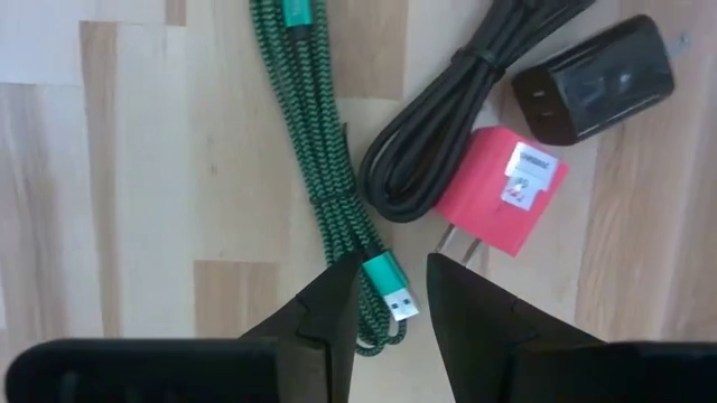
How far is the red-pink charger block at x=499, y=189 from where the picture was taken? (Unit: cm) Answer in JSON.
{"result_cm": 12.8}

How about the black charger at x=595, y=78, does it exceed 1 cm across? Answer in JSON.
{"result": true}

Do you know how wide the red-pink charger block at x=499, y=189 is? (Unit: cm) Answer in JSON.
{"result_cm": 3.3}

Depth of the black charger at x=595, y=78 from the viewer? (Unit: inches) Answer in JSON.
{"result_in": 4.9}

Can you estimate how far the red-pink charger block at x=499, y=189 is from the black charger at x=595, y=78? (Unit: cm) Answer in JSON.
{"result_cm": 5.0}

